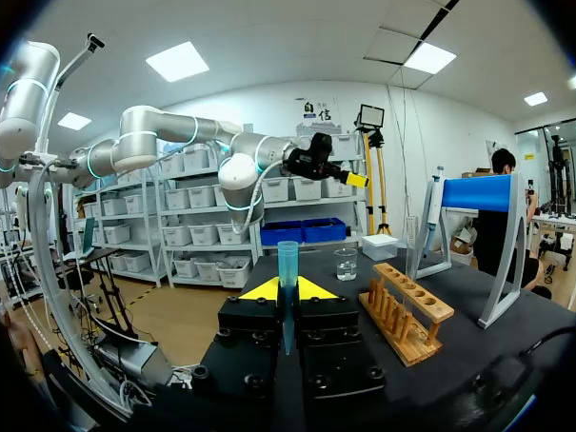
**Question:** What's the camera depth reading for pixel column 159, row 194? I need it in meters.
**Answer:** 2.08 m

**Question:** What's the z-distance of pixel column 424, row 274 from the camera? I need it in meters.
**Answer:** 0.46 m

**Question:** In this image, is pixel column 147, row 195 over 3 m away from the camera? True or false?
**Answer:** false

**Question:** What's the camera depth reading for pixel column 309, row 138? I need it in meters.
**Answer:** 1.94 m

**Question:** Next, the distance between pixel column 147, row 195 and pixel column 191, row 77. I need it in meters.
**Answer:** 1.65 m

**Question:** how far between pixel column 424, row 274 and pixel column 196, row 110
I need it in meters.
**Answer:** 3.15 m

